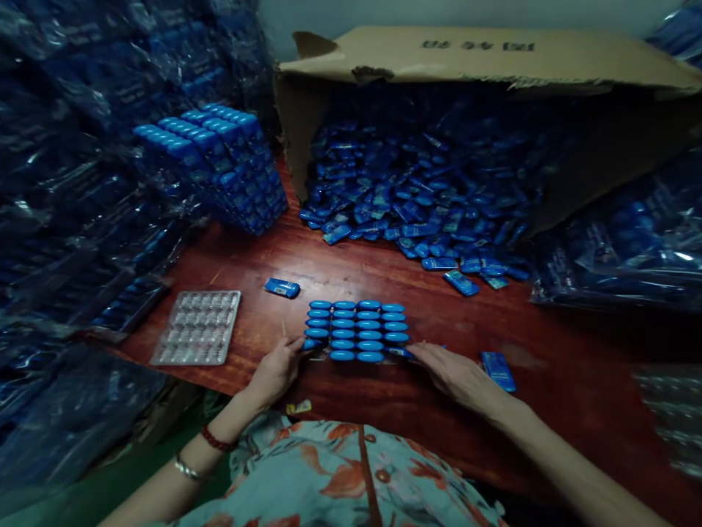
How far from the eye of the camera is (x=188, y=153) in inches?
11.49

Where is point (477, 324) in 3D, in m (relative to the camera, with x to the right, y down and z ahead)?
(0.226, 0.149, 0.452)

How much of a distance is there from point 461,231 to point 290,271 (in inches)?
14.90

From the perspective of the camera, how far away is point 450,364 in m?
0.31

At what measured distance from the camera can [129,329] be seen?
389 mm

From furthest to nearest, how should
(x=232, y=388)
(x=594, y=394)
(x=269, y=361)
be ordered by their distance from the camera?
(x=594, y=394) → (x=232, y=388) → (x=269, y=361)

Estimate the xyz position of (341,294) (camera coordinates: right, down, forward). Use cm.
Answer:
(-2.2, 8.2, 46.8)

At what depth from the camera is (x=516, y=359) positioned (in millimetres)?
423

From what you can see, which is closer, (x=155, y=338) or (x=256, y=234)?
(x=155, y=338)

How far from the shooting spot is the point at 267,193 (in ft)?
1.59

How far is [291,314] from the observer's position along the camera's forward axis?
436 mm

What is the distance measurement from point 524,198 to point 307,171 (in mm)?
447

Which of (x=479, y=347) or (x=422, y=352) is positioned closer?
(x=422, y=352)

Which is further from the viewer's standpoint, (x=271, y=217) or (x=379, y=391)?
(x=271, y=217)

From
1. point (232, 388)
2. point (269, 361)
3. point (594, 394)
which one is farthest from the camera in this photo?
point (594, 394)

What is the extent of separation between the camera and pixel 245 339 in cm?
40.2

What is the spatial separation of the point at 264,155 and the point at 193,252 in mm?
325

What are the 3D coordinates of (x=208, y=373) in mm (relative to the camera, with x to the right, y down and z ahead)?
(-243, 247, 366)

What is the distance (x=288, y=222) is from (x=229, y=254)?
0.597 ft

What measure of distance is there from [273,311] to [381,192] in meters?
0.41

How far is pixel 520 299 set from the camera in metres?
0.49

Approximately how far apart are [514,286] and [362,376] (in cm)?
38.5

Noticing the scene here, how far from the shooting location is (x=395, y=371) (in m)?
0.39
